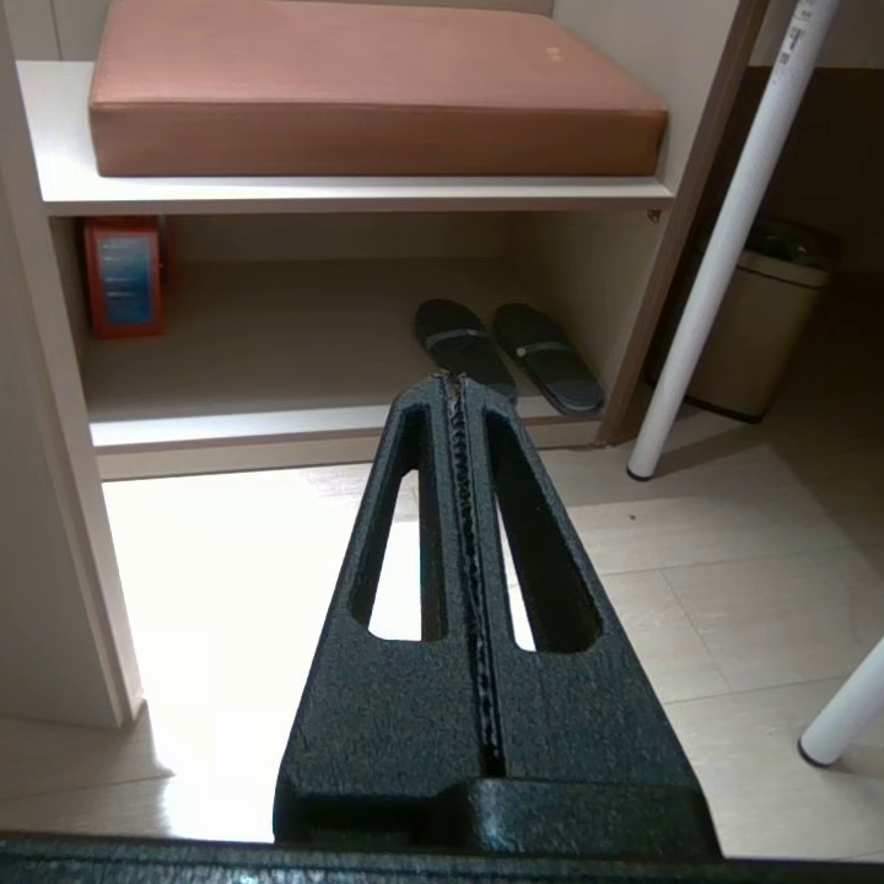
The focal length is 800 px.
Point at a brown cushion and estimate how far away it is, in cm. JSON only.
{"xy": [371, 86], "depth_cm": 94.2}
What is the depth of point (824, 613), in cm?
104.9
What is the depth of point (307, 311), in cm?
137.6
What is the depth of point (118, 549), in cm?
105.8
